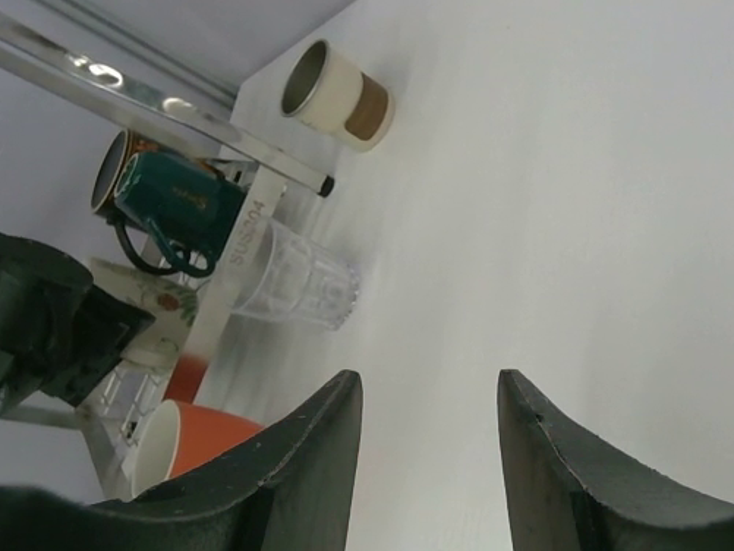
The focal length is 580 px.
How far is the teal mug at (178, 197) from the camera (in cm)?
58.0
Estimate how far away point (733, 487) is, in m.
0.242
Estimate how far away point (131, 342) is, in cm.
45.6
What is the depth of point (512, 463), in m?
0.120
